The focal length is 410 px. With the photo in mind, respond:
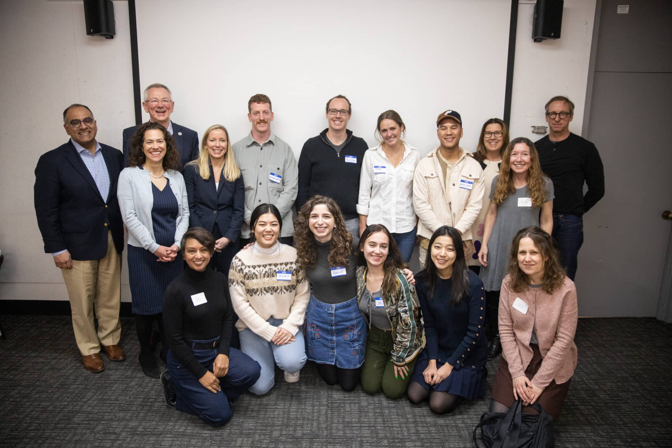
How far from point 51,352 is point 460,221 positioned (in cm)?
313

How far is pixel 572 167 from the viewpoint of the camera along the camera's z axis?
9.74 ft

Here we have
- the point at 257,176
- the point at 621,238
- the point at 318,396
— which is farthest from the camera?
the point at 621,238

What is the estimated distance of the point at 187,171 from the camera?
2896mm

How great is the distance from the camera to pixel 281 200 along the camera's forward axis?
3.03 meters

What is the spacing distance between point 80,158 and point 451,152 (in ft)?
8.34

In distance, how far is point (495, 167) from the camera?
3.04 meters

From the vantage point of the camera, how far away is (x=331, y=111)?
9.96 ft

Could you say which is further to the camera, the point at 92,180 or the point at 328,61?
the point at 328,61

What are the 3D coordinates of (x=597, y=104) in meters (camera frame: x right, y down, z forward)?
(2.19, -1.00, 3.45)

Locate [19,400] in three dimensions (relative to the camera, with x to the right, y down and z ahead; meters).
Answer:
(-1.88, 1.05, 2.45)

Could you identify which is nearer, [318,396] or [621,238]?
[318,396]

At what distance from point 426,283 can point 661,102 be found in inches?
108

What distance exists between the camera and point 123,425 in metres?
2.25

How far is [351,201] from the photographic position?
10.1 ft

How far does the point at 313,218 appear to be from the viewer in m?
2.49

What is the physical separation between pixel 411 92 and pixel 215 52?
5.30ft

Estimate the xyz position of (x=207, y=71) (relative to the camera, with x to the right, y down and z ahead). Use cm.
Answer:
(-104, -123, 333)

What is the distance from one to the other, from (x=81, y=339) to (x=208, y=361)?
1159 millimetres

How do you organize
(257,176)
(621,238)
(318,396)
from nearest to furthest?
(318,396)
(257,176)
(621,238)

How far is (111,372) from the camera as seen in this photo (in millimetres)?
2797

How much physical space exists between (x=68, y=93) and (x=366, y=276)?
290 centimetres

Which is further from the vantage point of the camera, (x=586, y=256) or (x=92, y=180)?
(x=586, y=256)
